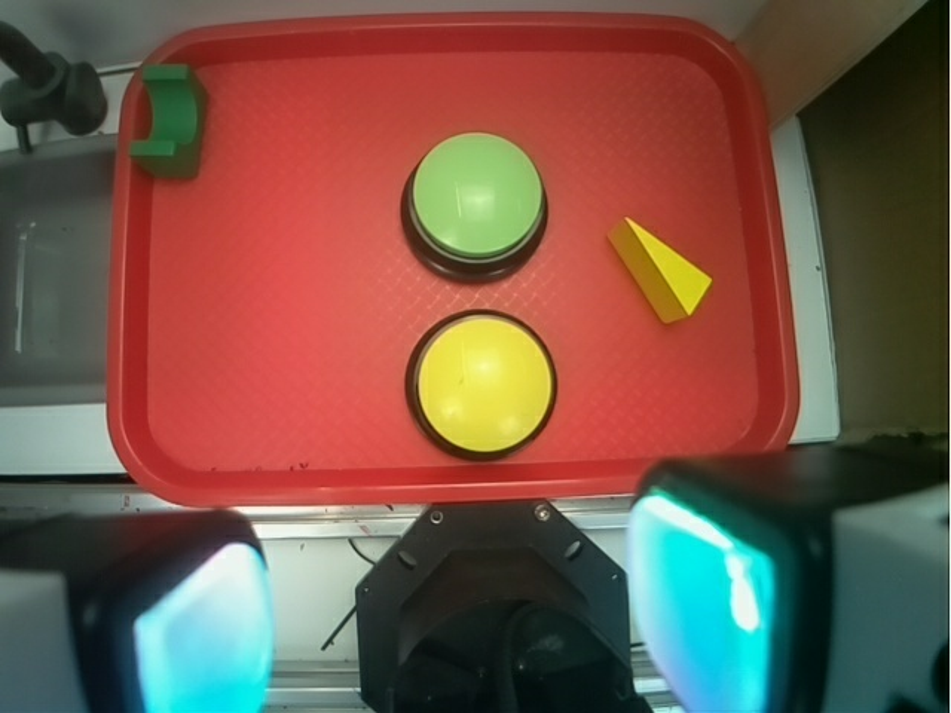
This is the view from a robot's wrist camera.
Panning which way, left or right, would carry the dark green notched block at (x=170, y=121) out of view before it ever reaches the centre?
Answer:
right
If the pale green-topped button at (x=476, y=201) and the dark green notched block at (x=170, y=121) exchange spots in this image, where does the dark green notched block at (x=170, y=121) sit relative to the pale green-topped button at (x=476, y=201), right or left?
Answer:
right
